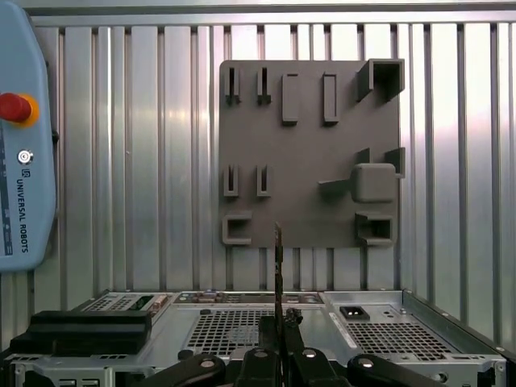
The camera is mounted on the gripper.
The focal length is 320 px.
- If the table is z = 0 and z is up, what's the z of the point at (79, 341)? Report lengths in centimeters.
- 14.8 centimeters
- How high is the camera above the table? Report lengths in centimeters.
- 37.4 centimeters
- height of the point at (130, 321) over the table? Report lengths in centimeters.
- 13.4 centimeters
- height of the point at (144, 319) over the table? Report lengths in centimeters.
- 13.2 centimeters
